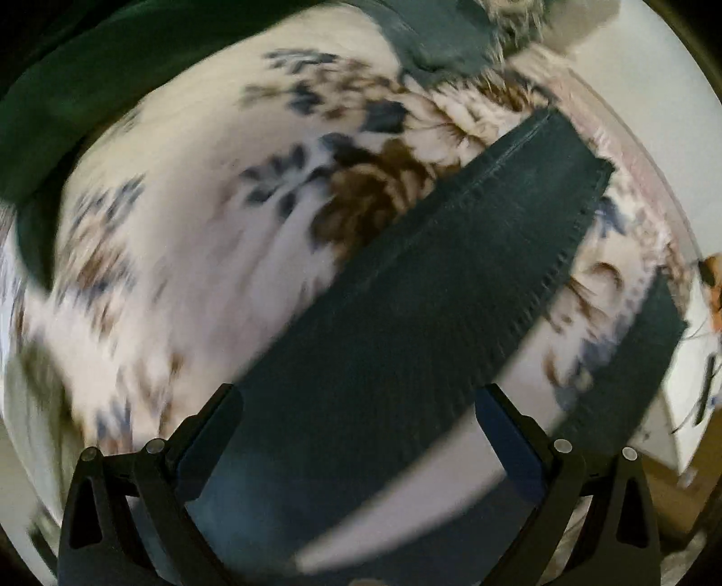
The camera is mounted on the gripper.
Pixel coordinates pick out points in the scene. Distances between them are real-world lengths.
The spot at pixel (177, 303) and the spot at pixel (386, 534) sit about 25.8cm from each other.
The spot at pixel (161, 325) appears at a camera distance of 18.5cm.
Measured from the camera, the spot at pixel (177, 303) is 18.8cm away.
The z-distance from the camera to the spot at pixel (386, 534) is 15.9cm.
